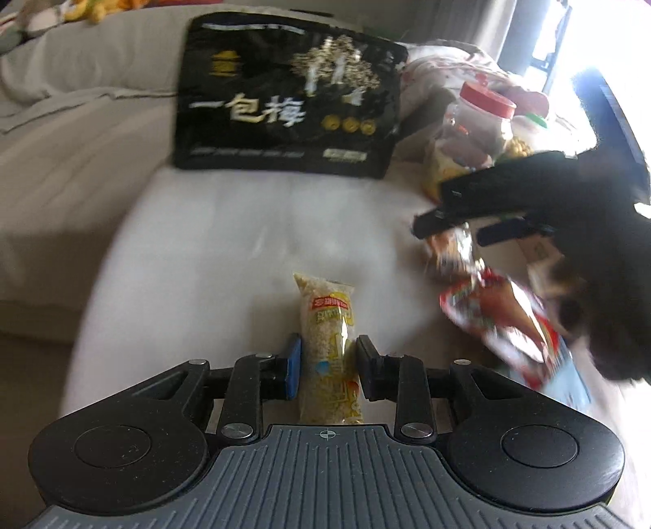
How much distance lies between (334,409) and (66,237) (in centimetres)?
43.2

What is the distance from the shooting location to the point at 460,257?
0.233 meters

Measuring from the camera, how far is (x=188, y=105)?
0.242 metres

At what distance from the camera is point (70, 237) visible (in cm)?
31.6

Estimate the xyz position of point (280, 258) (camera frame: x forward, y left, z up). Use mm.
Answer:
(223, 34, 8)

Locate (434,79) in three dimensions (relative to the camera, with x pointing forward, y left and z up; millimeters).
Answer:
(356, -155, 271)

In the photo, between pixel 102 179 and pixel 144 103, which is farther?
pixel 144 103

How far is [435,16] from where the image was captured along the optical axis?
2.156 ft

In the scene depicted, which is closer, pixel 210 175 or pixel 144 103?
pixel 210 175

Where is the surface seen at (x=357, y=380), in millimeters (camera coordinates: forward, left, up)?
(131, -14, -50)

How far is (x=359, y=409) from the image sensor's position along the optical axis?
124 millimetres

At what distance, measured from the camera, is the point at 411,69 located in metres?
0.376

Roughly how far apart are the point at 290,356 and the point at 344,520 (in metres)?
0.077

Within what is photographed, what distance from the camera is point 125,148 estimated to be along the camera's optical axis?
0.413m

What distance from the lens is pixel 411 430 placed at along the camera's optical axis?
0.204 ft

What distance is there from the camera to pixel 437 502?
3.9cm

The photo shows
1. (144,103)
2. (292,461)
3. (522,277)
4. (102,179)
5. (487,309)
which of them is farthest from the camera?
(144,103)

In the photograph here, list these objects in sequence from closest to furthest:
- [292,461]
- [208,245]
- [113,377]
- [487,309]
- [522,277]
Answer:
[292,461] → [113,377] → [487,309] → [208,245] → [522,277]

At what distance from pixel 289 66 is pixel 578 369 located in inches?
15.92

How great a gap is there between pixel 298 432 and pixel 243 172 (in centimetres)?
27.8

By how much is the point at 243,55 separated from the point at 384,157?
188 mm

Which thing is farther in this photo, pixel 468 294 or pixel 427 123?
pixel 427 123

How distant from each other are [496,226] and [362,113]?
179 millimetres
